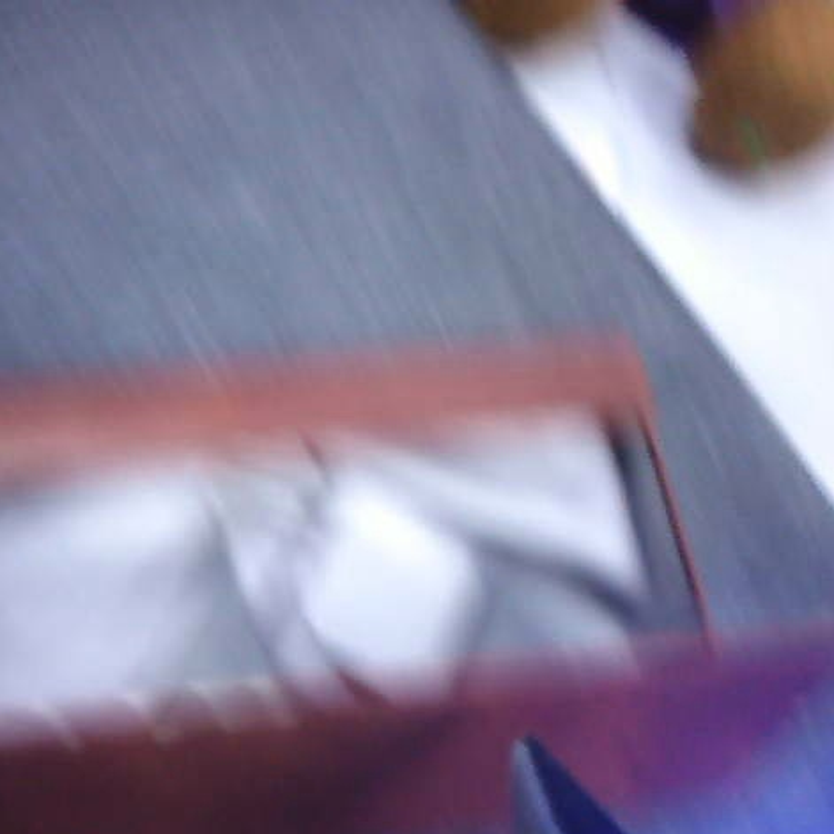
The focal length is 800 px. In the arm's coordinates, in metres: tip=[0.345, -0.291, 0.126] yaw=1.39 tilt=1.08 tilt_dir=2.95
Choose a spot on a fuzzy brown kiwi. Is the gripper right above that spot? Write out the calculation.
Fuzzy brown kiwi: at (779, 75)
Going straight down, the gripper lands at: (244, 826)
Gap right in the picture ≈ 0.169 m
Gap up in the picture ≈ 0.239 m
Picture right, in the arm's axes = (cos(yaw), sin(yaw)) = (cos(1.39), sin(1.39)) = (0.180, 0.984)
Picture up, in the arm's axes = (-sin(yaw), cos(yaw)) = (-0.984, 0.180)
Move = gap right × picture right + gap up × picture up = 0.169 × (0.180, 0.984) + 0.239 × (-0.984, 0.180) = (-0.205, 0.209) m
Target = tip + move = (0.345, -0.291) + (-0.205, 0.209) = (0.140, -0.082) m
Length of the move = √((-0.205)² + 0.209²) = 0.293 m
Lined up (within 0.02 m)? 0.293 ≥ 0.02, so no
